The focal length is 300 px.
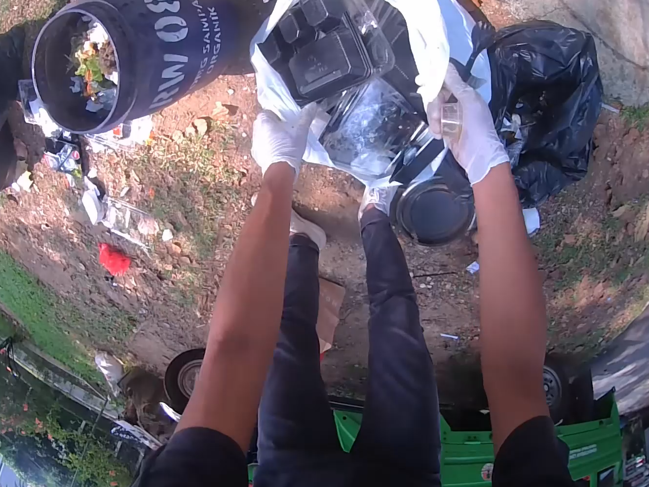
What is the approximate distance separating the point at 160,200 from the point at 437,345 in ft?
5.299

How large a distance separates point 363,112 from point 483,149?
0.927 feet

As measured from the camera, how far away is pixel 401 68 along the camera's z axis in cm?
42.6

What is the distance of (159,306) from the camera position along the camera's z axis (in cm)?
170.3

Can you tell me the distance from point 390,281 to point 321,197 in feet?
1.485

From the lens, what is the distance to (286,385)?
21.39 inches

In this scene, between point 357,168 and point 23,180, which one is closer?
point 357,168

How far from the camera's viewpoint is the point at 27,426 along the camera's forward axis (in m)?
3.444

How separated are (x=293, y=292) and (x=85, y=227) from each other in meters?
1.429

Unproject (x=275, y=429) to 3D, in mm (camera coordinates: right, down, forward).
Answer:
(-81, 340, 467)

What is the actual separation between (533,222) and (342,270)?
0.818 meters

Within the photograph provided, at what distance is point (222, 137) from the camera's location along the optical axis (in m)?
0.906

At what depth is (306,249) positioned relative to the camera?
3.045ft

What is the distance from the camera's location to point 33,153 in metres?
0.995

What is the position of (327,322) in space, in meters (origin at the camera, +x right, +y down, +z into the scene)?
(0.014, 0.294, 1.098)

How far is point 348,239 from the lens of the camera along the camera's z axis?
1.141m

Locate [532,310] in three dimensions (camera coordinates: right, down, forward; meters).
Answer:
(0.238, 0.070, 0.271)

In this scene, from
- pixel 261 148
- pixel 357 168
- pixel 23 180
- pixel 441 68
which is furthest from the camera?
pixel 23 180

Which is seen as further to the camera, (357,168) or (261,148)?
(357,168)

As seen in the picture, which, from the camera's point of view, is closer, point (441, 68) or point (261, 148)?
point (441, 68)

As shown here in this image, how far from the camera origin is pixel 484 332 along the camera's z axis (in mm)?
317

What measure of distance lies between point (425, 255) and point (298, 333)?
2.276 ft

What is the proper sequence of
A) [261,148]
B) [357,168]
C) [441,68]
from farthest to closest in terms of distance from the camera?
[357,168] > [261,148] > [441,68]
